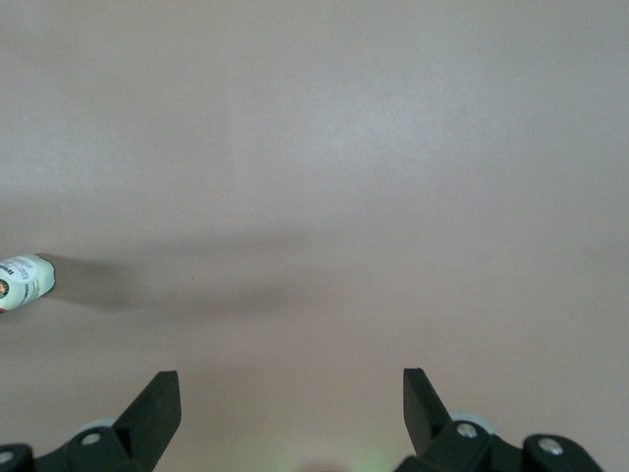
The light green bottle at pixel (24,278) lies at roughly 56.1 cm from the camera.
